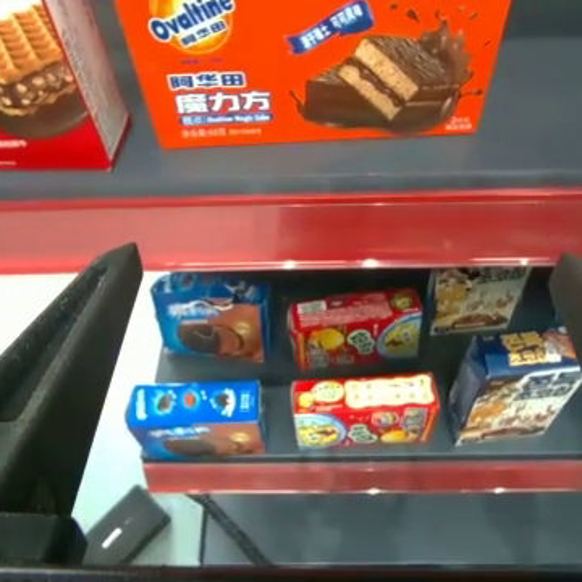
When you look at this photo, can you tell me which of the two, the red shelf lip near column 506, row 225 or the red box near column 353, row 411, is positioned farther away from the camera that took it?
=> The red box lies farther out.
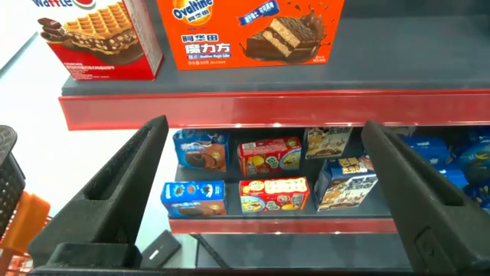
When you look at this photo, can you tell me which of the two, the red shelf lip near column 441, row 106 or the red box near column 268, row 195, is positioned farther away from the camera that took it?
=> The red box lies farther out.
